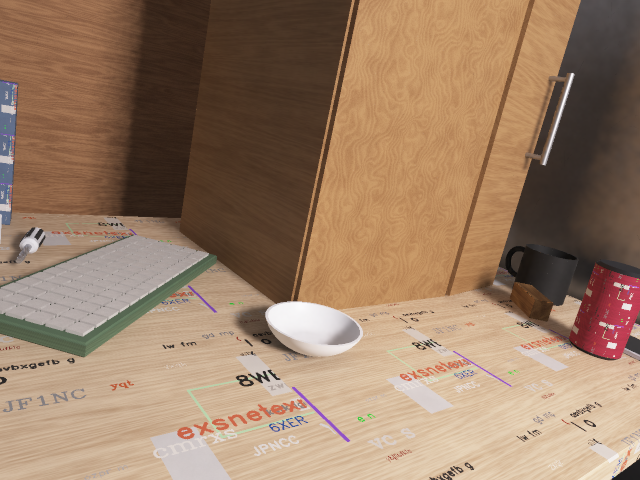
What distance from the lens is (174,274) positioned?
58.6 centimetres

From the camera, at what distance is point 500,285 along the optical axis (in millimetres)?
907

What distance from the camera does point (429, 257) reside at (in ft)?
2.354

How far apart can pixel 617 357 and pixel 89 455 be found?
63.7cm

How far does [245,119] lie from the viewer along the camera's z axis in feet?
2.166

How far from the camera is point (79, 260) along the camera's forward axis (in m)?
0.568

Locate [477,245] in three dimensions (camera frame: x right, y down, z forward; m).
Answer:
(0.252, 0.009, 0.788)

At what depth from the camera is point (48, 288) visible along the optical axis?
483 millimetres

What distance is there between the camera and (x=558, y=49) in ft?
2.527

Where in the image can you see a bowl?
(313, 328)

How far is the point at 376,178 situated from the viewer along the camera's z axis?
0.597m

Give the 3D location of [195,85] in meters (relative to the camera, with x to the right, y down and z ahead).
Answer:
(-0.268, -0.333, 1.062)

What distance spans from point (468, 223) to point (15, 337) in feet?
1.948

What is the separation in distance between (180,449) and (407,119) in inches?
17.28

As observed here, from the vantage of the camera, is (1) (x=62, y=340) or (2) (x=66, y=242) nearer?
(1) (x=62, y=340)

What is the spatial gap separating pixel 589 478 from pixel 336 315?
0.274m

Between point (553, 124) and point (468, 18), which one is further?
point (553, 124)

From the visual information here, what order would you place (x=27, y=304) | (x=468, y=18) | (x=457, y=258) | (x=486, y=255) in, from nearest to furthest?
1. (x=27, y=304)
2. (x=468, y=18)
3. (x=457, y=258)
4. (x=486, y=255)

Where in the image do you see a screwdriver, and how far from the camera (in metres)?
[30, 243], 0.592 metres
